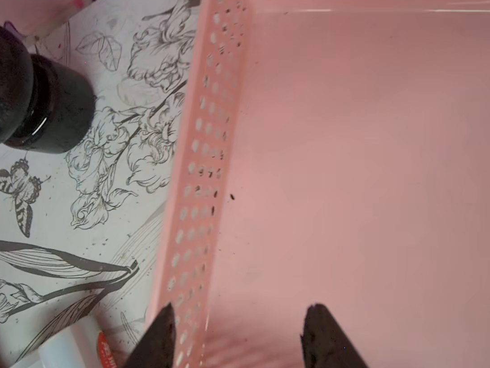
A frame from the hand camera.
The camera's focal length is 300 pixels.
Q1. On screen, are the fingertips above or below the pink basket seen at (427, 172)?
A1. Below.

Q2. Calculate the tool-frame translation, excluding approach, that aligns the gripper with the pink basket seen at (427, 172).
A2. Right by 13.8 cm / down by 2.6 cm.

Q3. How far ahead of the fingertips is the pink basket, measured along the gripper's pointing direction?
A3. 13.5 cm.

